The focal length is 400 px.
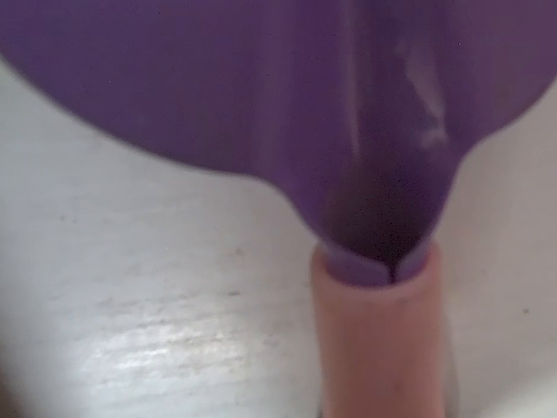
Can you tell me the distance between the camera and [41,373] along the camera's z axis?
0.289 ft

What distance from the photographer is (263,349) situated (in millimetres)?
83

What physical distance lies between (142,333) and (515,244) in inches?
2.84

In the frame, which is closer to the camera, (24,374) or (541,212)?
(541,212)

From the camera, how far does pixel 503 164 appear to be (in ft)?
0.209

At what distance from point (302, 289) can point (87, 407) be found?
1.94 inches

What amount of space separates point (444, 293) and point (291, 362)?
0.034 metres

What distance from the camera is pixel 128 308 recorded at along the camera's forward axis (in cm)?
8.1

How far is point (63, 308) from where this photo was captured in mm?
82

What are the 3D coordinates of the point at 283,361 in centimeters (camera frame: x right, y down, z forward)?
(0.2, 2.9, 8.3)

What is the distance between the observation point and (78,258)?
0.255 feet

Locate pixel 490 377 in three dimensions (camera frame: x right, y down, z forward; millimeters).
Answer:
(47, 36, 80)

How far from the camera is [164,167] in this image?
0.231ft

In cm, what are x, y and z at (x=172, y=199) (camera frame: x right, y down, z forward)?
(-1.6, -0.1, 7.2)

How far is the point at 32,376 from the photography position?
0.290 feet

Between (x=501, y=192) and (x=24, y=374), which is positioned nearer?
(x=501, y=192)

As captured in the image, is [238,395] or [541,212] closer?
[541,212]

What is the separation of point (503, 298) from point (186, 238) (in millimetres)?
61

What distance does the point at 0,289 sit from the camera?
8.1cm

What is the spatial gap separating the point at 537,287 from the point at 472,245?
1.8cm

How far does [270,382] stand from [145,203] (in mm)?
42
